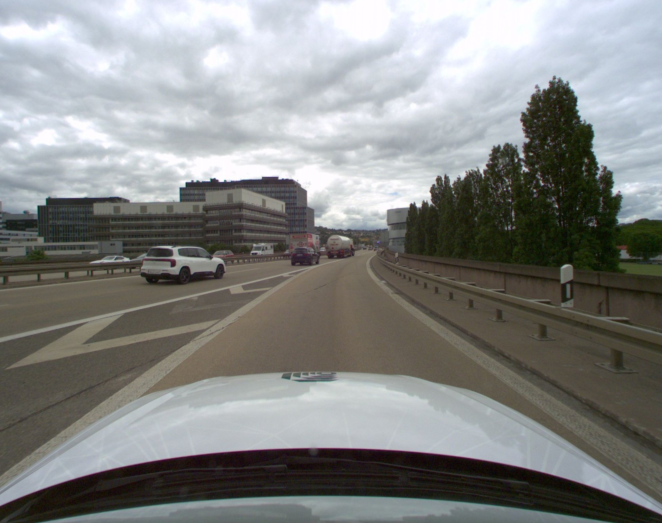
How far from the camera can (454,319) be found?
723cm

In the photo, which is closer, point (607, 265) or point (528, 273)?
point (607, 265)

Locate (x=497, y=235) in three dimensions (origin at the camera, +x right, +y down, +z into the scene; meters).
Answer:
(18.35, -2.85, 38.95)

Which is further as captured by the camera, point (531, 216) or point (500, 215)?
point (500, 215)

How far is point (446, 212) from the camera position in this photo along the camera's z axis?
5740 centimetres

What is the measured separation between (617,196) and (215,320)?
2944cm

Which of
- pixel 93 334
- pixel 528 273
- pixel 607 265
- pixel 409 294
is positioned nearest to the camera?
pixel 93 334

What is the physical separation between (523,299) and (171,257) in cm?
1255

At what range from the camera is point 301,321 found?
715 centimetres

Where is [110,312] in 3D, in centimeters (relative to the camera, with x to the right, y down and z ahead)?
(-539, 123, 781)

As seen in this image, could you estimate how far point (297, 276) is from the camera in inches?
730

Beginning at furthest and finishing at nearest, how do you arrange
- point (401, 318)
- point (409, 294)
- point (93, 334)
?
point (409, 294)
point (401, 318)
point (93, 334)

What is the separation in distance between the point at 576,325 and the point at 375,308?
4.76 m

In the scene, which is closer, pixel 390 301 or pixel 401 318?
pixel 401 318

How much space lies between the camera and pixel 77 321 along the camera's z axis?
22.4 ft

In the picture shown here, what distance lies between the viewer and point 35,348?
4880 mm

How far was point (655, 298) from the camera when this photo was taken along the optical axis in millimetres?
4911

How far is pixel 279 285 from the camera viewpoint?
14144 mm

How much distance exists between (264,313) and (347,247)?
4713 centimetres

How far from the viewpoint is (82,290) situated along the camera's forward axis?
11.8 metres

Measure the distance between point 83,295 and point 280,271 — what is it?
41.8ft

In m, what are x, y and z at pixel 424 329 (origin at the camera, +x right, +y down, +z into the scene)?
(1.75, 1.28, 6.63)

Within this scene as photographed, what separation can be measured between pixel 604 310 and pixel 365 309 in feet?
15.0
